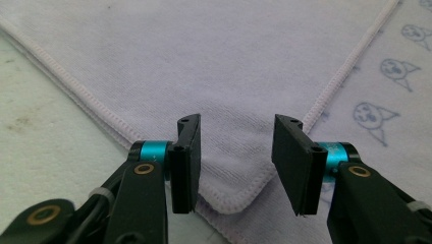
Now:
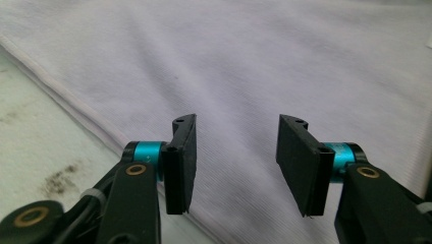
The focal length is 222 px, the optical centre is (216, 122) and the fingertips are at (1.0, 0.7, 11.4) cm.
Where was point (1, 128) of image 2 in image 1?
[10, 138]
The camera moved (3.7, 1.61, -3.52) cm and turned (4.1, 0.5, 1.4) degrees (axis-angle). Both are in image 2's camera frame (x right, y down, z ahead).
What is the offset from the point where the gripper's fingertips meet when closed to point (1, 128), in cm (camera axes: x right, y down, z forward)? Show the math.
Match in image 1: (10, 138)
Lens distortion: small
With the camera's turn undone = (10, 138) rotated by (-4.1, -0.5, -1.4) degrees = (5, 159)
Shift in y = 159 − 128 = 31 px
Pixels from centre = 159 − 122 = 37 px
Depth = (focal length × move down − pixels from centre × move ahead) / shift = (222 × 1.61 − 37 × (-3.52)) / 31 = (357.42 − (-130.24)) / 31 = 487.66 / 31 = 15.7 cm
Right of the camera = (x − centre x) × depth / focal length = (1 − 216) × 15.7 / 222 = -15.2 cm
Down from the camera = (y − centre y) × depth / focal length = (128 − 122) × 15.7 / 222 = 0.4 cm
Offset = (right, down, depth) − fingertips = (-15.2, 0.4, 15.7) − (1.0, 0.7, 11.4) = (-16.2, -0.3, 4.3) cm
Between the fingers? no
